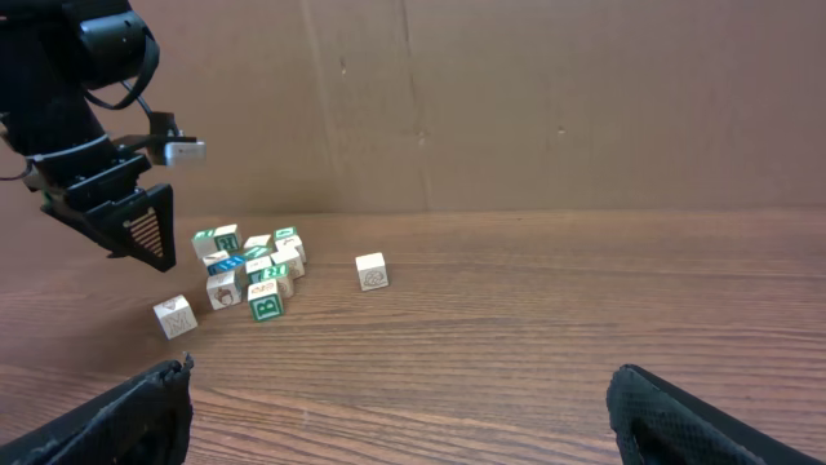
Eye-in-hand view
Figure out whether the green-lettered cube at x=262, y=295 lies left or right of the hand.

Left.

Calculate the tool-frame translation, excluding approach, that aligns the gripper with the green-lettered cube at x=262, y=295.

6.1 in left, 6.8 in down.

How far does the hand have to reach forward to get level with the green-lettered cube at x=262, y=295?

About 11.7 in.

